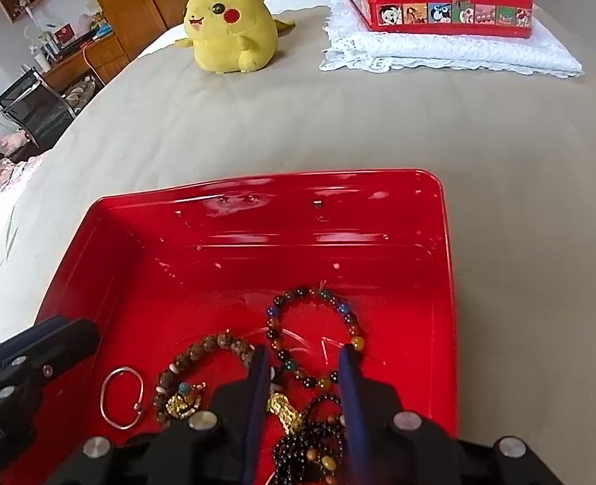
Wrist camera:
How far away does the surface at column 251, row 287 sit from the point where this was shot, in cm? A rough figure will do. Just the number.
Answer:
24
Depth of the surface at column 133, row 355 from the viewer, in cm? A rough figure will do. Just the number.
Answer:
23
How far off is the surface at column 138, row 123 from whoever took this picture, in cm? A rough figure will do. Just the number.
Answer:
45
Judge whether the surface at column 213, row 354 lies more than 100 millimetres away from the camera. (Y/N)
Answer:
Y.
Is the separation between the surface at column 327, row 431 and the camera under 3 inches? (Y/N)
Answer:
N.
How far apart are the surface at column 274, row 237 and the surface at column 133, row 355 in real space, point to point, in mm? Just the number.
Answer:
138
